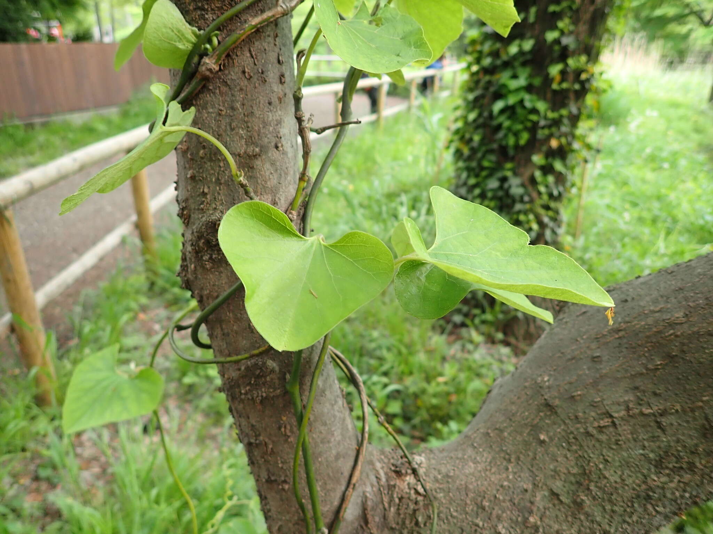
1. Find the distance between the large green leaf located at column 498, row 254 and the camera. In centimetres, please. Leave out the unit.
30.4
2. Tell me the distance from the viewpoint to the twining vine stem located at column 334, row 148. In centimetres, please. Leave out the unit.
36.1
